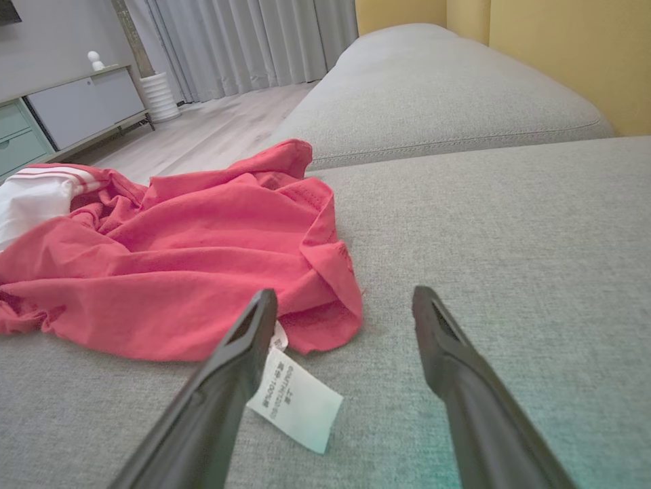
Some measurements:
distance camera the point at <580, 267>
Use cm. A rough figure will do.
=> The depth is 15 cm.
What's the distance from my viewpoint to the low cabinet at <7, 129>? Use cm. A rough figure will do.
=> Its depth is about 177 cm.
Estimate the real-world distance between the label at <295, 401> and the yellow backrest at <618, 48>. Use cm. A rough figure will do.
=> approx 65 cm
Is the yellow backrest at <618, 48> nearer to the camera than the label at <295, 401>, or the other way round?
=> It looks like the label is nearer.
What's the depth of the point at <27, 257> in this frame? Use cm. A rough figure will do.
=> About 20 cm.
